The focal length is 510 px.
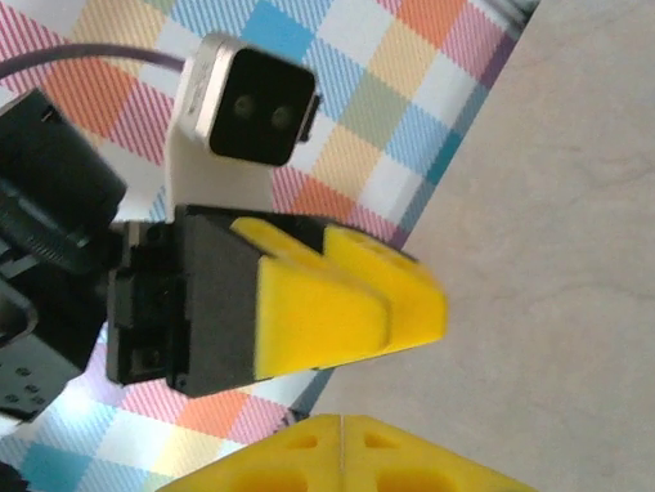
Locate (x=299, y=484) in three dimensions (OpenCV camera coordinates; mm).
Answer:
(-4, 34, 71)

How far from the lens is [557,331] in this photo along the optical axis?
456 millimetres

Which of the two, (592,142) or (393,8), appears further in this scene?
(393,8)

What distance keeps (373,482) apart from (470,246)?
57.6 centimetres

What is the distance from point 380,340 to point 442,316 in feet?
0.109

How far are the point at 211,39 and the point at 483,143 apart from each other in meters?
0.571

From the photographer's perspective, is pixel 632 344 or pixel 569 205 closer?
pixel 632 344

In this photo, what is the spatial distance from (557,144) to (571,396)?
286mm

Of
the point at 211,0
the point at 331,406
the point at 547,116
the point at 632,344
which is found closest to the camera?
the point at 632,344

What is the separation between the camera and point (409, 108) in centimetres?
77.8

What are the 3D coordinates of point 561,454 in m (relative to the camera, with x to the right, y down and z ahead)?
(0.190, 0.168, 0.402)

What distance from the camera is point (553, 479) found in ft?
1.306

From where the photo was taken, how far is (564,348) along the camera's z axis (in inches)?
17.45

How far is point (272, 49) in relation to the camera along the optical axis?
2.280 feet

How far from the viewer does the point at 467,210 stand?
0.653 metres

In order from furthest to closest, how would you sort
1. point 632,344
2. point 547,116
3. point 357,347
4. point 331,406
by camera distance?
point 331,406, point 547,116, point 632,344, point 357,347

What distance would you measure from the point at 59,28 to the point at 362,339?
0.647m

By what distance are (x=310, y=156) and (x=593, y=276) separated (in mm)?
429

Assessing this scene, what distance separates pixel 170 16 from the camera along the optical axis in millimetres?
647

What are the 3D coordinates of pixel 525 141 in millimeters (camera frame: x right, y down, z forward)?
(243, -128, 615)

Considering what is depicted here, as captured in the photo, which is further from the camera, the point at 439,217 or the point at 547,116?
the point at 439,217

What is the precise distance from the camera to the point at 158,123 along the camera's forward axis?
0.672 metres

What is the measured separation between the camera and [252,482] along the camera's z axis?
71mm
